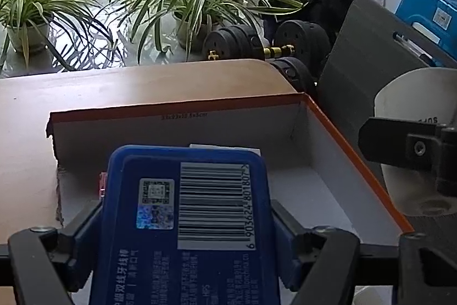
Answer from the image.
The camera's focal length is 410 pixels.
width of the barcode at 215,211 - 2.4 centimeters
